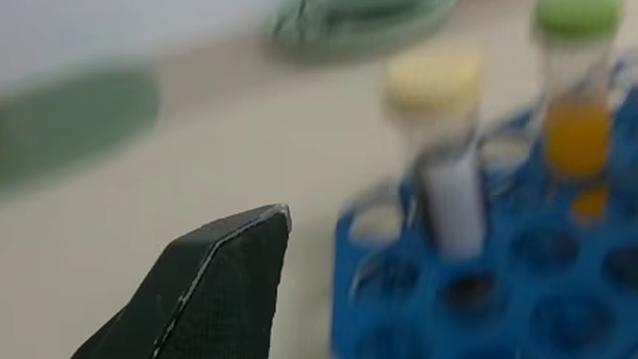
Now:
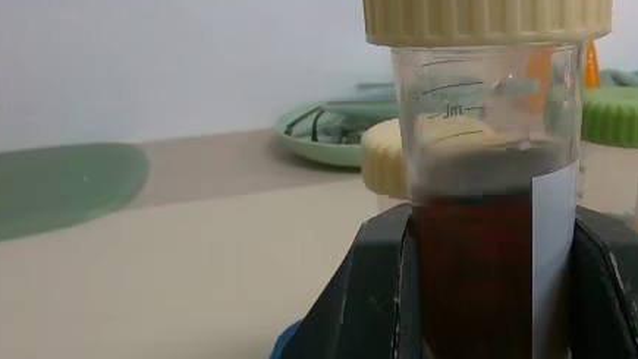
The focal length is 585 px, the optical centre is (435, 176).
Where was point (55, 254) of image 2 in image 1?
[113, 184]
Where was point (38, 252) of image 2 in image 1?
[100, 185]
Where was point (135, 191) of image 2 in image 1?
[157, 113]
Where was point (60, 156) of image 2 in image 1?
[74, 89]
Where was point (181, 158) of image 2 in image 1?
[185, 72]
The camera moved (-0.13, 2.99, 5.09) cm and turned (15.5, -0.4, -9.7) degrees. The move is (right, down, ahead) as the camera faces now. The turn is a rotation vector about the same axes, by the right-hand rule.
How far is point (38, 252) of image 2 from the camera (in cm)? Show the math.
Match in image 1: (100, 185)
Lens distortion: small
Corrected for the turn = (100, 185) rotated by (-15.5, 0.4, 9.7) degrees = (86, 288)
Parallax in x = 86 - 38 = 48 px
Pixels from centre = 86 - 435 = -349 px
Depth = (focal length · move right - pixels from centre · move ahead) / parallax = (585 · (-0.13) - (-349) · 5.09) / 48 = (-76.05 - (-1776.41)) / 48 = 1700.36 / 48 = 35.4 cm
